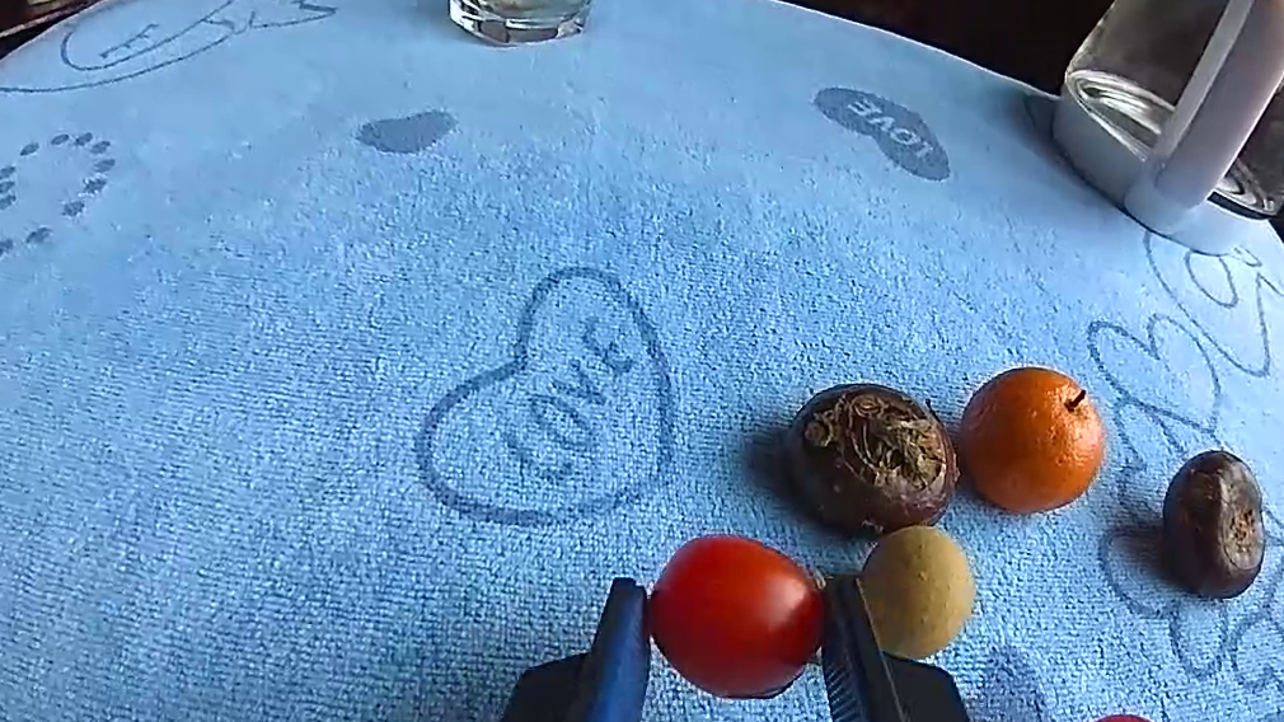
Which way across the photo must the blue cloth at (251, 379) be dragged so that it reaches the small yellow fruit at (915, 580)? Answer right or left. right
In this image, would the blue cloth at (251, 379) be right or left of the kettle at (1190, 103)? left
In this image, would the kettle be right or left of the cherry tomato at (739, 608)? right
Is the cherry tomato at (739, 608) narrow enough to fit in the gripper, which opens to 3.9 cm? Yes
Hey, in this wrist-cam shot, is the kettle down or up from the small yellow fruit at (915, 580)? up
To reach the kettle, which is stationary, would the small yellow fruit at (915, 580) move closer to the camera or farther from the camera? farther
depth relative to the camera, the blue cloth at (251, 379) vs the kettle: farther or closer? closer
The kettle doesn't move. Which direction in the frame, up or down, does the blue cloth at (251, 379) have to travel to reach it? up
